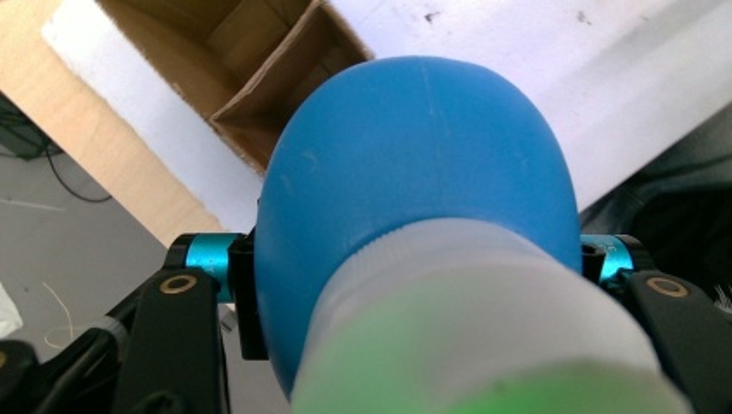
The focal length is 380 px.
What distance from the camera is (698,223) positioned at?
470mm

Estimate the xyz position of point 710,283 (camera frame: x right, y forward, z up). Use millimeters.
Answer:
(407, 440, -90)

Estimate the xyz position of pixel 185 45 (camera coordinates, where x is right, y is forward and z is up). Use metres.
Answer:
(-0.152, 0.313, 0.136)

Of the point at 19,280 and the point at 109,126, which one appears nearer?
the point at 109,126

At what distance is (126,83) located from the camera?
0.385 m

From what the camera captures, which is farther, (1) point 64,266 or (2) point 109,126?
(1) point 64,266

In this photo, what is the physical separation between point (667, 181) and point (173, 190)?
63.5 centimetres

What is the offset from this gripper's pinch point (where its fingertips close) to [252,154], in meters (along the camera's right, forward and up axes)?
(-0.081, 0.124, 0.041)

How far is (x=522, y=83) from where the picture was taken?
369mm

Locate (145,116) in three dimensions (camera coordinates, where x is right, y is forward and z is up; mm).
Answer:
(-233, 393, 96)

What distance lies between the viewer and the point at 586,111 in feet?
1.227

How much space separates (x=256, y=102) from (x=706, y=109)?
43.1 cm

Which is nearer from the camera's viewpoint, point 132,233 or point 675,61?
point 675,61

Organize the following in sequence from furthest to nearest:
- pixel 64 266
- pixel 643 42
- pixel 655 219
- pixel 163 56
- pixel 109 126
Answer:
pixel 64 266 > pixel 655 219 > pixel 109 126 > pixel 643 42 > pixel 163 56

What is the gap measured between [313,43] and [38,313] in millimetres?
1484

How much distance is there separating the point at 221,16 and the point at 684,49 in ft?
1.468

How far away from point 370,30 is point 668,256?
46.0 cm

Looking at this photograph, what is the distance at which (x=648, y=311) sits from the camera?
0.072m

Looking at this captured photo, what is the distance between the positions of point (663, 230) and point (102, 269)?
1414mm

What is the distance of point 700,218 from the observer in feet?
1.547

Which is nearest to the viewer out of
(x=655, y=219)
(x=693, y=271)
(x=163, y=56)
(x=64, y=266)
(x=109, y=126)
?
(x=163, y=56)

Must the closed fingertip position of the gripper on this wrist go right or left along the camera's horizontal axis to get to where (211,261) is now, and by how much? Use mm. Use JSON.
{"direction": "left", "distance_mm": 49}

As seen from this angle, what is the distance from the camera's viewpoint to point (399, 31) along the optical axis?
360 mm

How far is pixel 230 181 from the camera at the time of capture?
0.407 meters

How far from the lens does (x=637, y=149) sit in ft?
1.254

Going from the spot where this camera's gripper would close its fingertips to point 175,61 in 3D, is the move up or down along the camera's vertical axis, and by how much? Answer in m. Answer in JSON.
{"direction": "up", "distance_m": 0.109}

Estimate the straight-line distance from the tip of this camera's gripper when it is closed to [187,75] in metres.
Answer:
0.215
